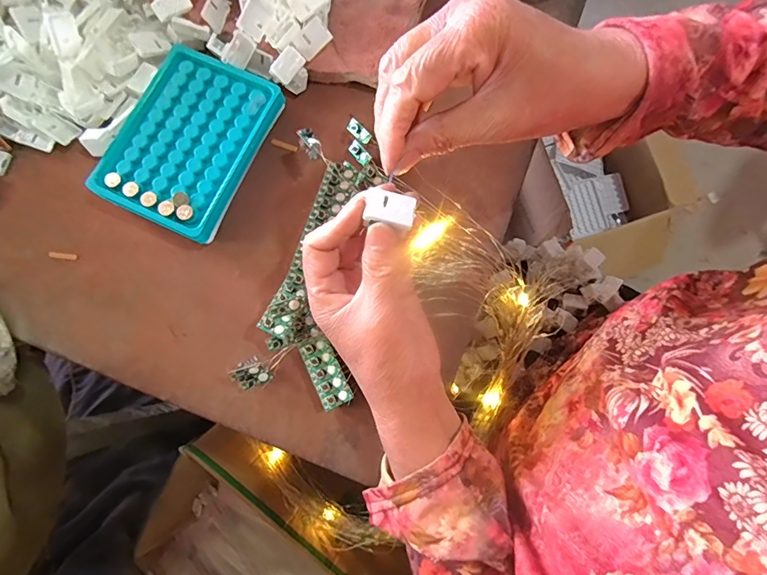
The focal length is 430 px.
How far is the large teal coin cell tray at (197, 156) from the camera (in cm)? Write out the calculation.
Opposite edges: (229, 65), (144, 218)
Real size ~ 13.4 cm
Size in pixels = sqrt((229 - 144)**2 + (218 - 65)**2) = 175 px
Distance from the camera = focal length * real size / size in pixels = 430 * 13.4 / 175 = 32.9 cm
